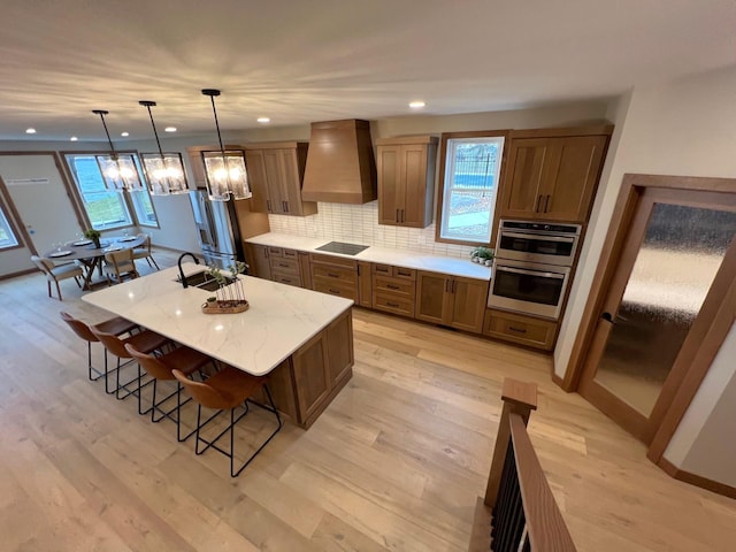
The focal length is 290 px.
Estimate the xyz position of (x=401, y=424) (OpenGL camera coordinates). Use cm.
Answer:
(29, -127, -248)

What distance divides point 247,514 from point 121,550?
0.71 m

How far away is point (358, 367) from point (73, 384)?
9.59 ft

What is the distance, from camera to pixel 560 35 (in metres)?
1.08

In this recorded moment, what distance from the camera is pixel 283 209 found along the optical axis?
4.48 meters

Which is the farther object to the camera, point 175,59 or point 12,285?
point 12,285

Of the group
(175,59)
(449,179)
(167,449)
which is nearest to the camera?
(175,59)

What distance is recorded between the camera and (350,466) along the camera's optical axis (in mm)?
2154

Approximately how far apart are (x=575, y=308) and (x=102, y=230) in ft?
30.5

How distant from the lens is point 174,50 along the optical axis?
1173mm

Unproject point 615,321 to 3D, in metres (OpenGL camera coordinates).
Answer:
(2.02, -0.37, -2.36)

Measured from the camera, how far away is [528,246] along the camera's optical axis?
2902 millimetres

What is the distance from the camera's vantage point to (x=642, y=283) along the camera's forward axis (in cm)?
218

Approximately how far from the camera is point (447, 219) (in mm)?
3705

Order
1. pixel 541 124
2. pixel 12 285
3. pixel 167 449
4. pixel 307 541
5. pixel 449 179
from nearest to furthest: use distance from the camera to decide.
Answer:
1. pixel 307 541
2. pixel 167 449
3. pixel 541 124
4. pixel 449 179
5. pixel 12 285

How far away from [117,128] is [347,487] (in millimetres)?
5142

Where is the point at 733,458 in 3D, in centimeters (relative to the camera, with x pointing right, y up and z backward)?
(229, -114, -182)

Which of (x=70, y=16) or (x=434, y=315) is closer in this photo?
(x=70, y=16)

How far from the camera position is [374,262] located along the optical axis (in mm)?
3805

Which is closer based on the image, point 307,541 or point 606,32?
point 606,32

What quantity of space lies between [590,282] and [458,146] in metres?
2.00

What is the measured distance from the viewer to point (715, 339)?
175 centimetres

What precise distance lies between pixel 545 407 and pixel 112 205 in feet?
30.6
